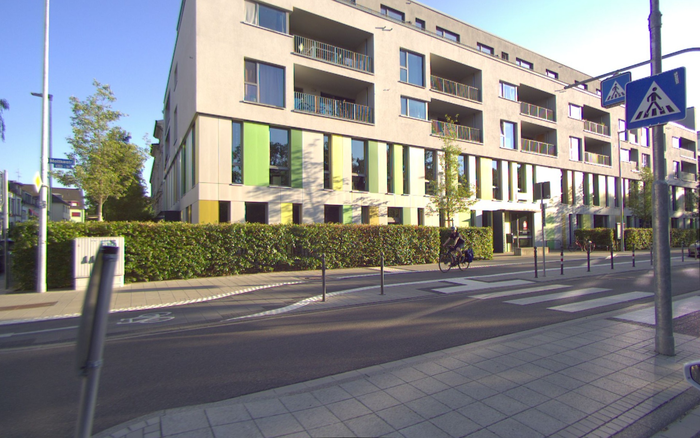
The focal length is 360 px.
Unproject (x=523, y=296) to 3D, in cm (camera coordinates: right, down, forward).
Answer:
(391, 164, 821)

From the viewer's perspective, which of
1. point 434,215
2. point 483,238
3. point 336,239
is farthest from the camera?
point 434,215

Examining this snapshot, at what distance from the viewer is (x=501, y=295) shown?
27.8 feet

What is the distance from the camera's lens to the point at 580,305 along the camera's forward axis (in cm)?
711

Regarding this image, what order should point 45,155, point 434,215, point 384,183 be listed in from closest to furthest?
point 45,155, point 384,183, point 434,215

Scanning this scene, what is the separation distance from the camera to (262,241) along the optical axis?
43.1 ft

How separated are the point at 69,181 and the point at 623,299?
1588cm

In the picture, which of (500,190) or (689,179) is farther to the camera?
(689,179)

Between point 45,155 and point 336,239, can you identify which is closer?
point 45,155

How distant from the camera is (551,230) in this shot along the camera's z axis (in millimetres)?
30420

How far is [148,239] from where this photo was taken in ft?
37.7

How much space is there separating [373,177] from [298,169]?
15.4 feet

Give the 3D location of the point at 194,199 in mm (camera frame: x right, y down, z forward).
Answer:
(-7238, -960, 16442)

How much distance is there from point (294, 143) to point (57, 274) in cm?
1117

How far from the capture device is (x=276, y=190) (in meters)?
17.9

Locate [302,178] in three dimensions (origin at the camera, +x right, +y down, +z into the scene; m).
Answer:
(-2.60, -2.16, 18.65)

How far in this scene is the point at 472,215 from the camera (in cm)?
2552

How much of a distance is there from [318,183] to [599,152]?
3217 centimetres

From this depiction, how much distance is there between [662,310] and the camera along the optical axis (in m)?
6.53

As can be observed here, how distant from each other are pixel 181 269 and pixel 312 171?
889 centimetres

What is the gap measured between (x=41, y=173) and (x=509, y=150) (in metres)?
27.4

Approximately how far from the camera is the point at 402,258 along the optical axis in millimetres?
16707

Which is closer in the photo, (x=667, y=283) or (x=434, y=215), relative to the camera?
(x=667, y=283)
